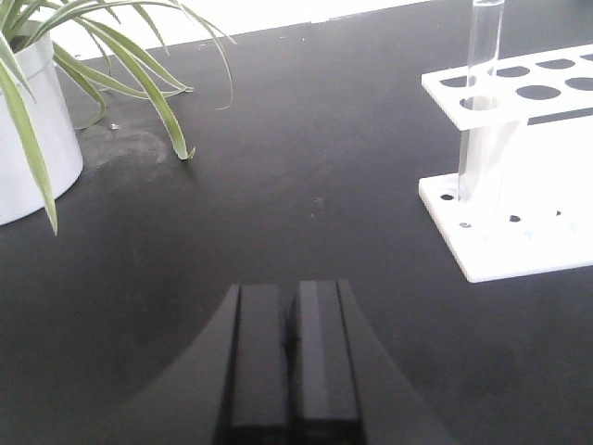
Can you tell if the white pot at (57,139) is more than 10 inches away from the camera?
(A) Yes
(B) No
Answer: A
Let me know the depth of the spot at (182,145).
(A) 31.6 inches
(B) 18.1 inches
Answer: B
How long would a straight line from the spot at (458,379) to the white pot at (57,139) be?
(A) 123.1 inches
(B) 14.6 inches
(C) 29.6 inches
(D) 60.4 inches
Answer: B
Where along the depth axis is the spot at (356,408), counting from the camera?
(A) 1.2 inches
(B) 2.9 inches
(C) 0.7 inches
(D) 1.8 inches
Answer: B
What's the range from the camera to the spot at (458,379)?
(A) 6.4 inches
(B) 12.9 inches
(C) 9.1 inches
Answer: C
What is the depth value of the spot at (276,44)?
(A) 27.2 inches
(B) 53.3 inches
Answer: A
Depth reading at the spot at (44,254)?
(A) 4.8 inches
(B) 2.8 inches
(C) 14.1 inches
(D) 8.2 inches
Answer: C
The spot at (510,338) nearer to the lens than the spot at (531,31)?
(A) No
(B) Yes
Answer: B
